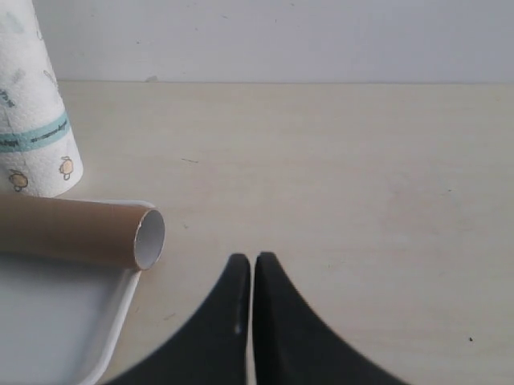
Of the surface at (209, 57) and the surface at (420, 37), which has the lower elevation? surface at (209, 57)
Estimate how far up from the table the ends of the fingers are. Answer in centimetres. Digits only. 16.9
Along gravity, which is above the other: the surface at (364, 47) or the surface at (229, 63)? surface at (364, 47)
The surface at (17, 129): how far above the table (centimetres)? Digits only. 8.5
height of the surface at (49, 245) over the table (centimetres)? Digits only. 4.2
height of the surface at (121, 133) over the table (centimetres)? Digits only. 0.0
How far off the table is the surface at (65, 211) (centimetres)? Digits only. 5.9
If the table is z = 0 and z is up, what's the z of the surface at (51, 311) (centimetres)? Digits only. 0.0
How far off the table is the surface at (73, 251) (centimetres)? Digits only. 4.1
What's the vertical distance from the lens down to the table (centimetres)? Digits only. 26.6
